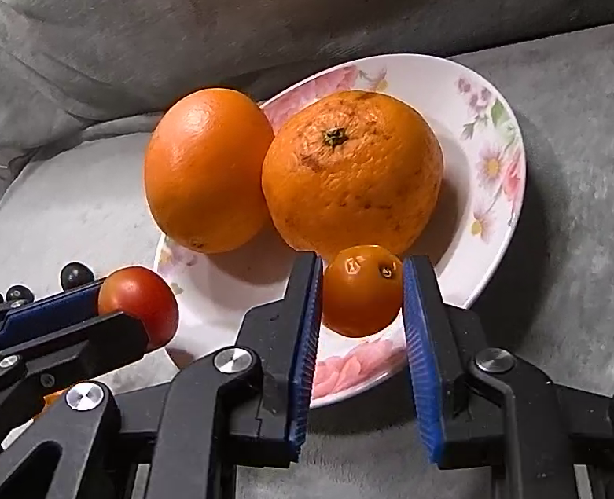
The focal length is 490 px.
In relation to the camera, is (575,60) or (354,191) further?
(575,60)

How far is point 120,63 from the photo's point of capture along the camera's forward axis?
1.139ft

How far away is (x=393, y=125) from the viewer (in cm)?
16.9

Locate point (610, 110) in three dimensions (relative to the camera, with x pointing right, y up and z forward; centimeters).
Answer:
(13.5, 5.7, 17.9)

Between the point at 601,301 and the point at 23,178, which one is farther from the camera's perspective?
the point at 23,178

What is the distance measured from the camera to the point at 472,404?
0.080 metres

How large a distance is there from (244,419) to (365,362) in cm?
8.5

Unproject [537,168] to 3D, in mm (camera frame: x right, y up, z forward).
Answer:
(98, 32, 188)

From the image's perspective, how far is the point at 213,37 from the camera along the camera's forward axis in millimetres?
290

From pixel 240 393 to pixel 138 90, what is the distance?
1.164 feet

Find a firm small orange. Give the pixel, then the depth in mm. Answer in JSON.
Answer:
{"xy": [361, 288], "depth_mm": 127}

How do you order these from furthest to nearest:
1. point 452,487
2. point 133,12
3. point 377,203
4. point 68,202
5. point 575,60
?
point 68,202, point 133,12, point 575,60, point 377,203, point 452,487

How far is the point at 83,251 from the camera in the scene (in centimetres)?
35.4

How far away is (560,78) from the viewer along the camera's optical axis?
0.666ft

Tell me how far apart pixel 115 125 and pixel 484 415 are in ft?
1.468

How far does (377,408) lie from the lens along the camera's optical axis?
0.172 m

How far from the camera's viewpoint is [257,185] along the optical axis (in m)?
0.206

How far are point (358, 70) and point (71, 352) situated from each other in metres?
0.195
